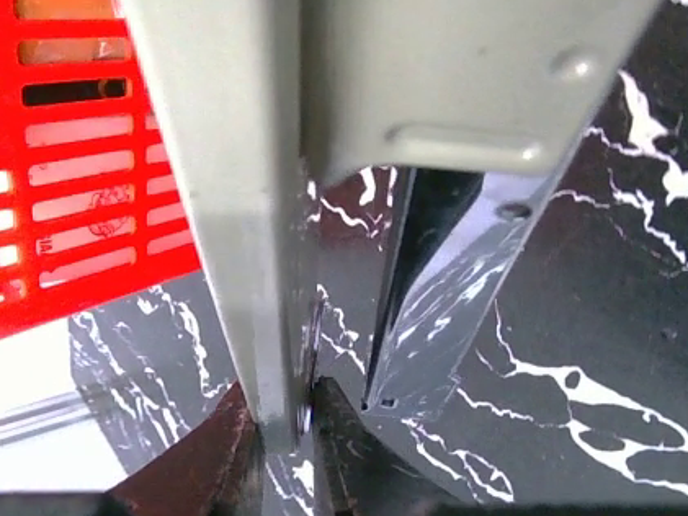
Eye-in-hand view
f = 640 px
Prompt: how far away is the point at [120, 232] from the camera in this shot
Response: Roughly 10.7 inches.

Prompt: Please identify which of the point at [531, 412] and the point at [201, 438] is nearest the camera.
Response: The point at [201, 438].

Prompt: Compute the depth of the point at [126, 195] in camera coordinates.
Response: Roughly 10.6 inches.

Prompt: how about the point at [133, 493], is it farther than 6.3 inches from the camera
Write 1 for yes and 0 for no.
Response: 0

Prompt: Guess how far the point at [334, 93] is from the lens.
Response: Roughly 2.2 inches.

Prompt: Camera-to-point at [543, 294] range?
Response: Roughly 8.0 inches.

